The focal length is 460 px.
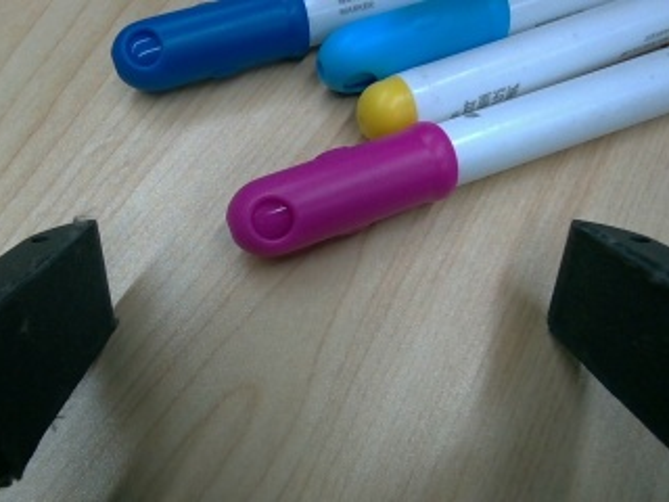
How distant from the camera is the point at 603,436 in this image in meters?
0.09

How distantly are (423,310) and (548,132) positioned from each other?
0.05 metres

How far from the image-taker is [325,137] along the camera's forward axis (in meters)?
0.11

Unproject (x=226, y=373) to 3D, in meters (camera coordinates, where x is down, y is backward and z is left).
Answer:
(0.024, -0.089, 0.022)

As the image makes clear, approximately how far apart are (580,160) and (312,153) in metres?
0.07

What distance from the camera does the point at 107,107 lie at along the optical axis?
111mm

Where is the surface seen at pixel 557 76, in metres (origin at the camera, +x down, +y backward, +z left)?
(-0.042, -0.112, -0.053)

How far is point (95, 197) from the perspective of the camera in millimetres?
101

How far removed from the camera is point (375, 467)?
8.5 centimetres

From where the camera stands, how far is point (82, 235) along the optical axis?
0.230 feet

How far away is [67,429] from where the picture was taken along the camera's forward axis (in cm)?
8.2

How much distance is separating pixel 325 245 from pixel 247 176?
0.03m

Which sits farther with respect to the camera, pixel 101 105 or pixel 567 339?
pixel 101 105

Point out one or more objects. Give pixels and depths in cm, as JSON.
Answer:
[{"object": "magenta marker", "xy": [345, 189], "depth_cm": 9.0}]

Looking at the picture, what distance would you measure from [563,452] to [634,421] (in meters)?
0.02

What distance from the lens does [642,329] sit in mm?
68

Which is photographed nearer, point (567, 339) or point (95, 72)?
point (567, 339)

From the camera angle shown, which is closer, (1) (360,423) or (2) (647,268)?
(2) (647,268)
